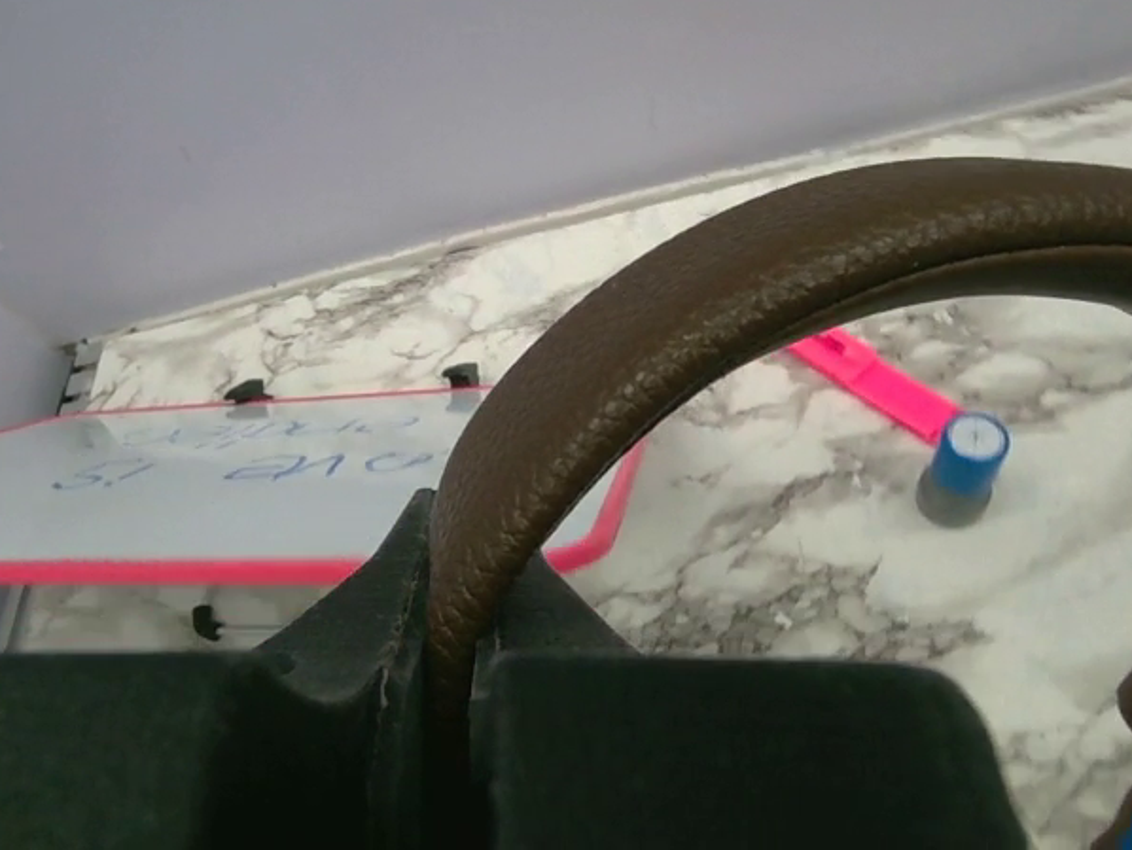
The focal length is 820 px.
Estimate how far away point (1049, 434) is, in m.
0.42
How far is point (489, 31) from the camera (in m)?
0.48
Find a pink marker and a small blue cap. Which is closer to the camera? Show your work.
Pink marker: pixel (833, 353), depth ≈ 46.4 cm
Small blue cap: pixel (972, 447), depth ≈ 35.9 cm
Compare the depths: 35.9 < 46.4
Answer: small blue cap
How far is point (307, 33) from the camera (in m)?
0.48
